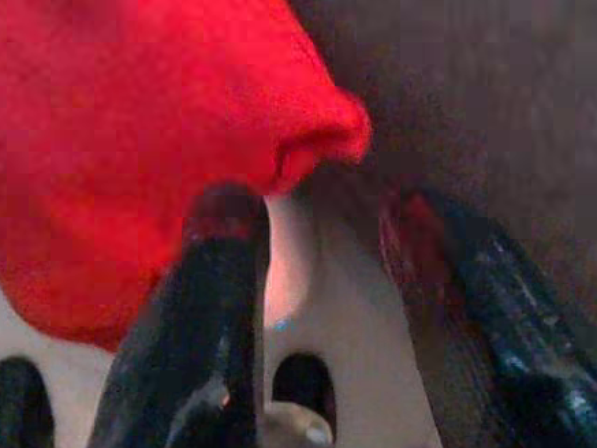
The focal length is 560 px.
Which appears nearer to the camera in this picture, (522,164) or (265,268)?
(265,268)

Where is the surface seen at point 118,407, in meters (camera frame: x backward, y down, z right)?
(-0.059, 0.020, -0.019)

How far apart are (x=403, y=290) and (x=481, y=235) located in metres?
0.022

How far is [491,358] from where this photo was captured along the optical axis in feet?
0.210

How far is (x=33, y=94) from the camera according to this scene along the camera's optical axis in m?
0.186

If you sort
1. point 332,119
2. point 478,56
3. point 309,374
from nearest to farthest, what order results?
1. point 332,119
2. point 478,56
3. point 309,374

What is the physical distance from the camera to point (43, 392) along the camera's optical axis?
0.636 metres

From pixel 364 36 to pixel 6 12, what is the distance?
0.447ft

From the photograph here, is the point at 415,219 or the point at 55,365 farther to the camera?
the point at 55,365

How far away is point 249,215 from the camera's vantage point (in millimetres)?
84

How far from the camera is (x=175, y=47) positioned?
166 mm

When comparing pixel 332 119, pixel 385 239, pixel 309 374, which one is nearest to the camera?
pixel 385 239

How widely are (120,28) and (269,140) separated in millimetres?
60

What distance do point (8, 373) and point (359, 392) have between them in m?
0.404

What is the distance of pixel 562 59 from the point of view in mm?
206

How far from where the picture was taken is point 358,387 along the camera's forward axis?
25.06 inches

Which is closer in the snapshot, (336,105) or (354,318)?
(336,105)

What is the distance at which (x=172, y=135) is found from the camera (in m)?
0.177

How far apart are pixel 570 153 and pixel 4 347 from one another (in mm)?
641

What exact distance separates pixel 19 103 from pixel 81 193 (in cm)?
3.8

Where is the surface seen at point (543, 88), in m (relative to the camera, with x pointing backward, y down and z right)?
(-0.208, -0.051, 0.091)

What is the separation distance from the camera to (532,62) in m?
0.208

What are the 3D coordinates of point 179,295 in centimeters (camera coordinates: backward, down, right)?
(-6.6, 0.9, -1.4)
